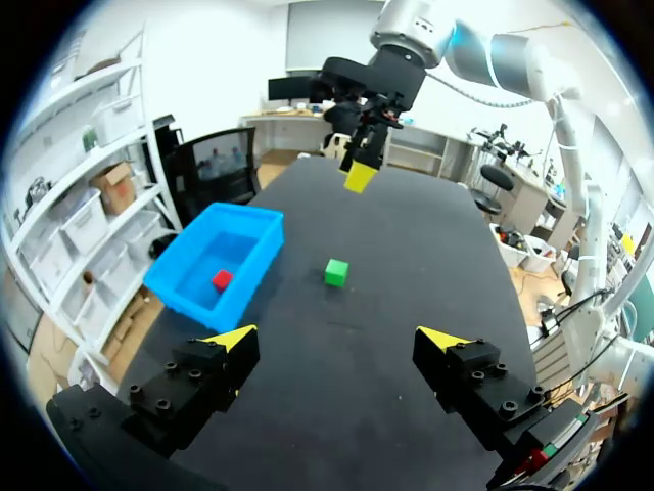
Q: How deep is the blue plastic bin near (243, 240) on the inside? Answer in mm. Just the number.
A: 69
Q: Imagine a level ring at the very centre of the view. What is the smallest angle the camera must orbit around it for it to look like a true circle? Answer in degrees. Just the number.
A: 49
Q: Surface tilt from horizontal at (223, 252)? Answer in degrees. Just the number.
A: 2
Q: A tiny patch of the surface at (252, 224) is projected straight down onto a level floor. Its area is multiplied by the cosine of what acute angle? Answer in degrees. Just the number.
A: 90
